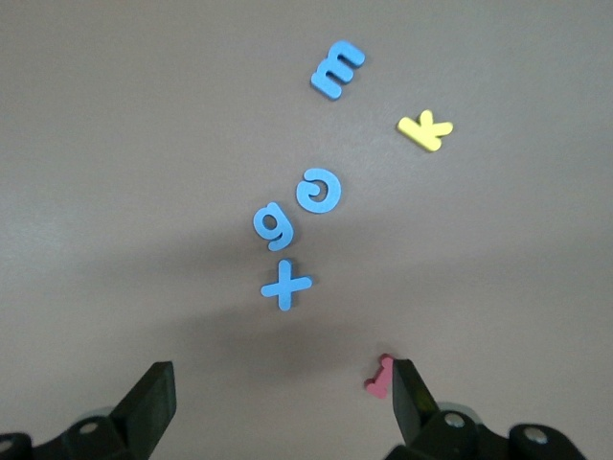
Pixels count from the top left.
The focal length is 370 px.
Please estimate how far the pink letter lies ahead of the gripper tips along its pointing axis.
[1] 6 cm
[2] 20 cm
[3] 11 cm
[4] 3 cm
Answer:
[3]
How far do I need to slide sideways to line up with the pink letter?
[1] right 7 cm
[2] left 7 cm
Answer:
[1]
